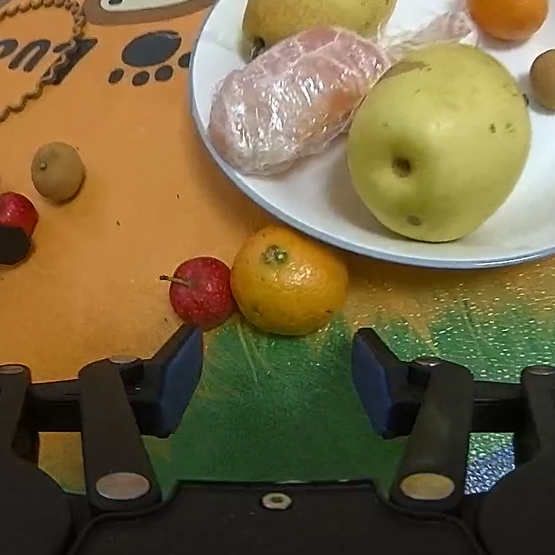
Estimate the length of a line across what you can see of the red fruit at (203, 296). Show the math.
Actual span ≈ 2.7 cm
Endpoints: (189, 259), (216, 327)
Span in the image = √((216 − 189)² + (327 − 259)²) = 73 px
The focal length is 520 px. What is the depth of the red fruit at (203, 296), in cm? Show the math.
Distance from the camera = focal length × actual span ÷ span in the image = 520 × 2.7 ÷ 73 = 19.2 cm
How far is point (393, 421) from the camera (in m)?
0.09
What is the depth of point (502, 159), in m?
0.14
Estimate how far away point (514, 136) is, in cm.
14.6
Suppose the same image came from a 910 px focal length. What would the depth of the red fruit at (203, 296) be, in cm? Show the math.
Distance from the camera = focal length × actual span ÷ span in the image = 910 × 2.7 ÷ 73 = 33.7 cm
